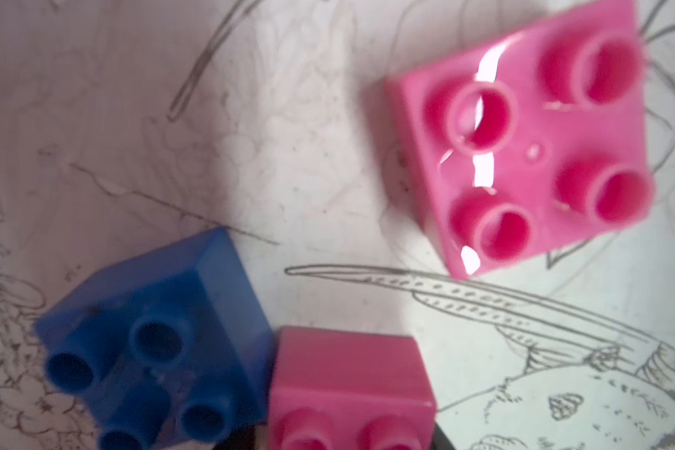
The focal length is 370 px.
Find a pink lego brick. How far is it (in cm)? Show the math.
Position in the image: (352, 401)
Endpoints: (270, 397), (435, 412)
Span in pixels = sqrt((435 - 270)^2 + (412 - 397)^2) = 166 px
Real span: about 3.2 cm
Depth = focal length * real span / span in pixels = 370 * 3.2 / 166 = 7.1 cm
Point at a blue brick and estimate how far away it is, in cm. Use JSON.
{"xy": [156, 338], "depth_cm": 6.5}
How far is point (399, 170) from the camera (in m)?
0.074
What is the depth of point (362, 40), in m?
0.067
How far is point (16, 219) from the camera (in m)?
0.077
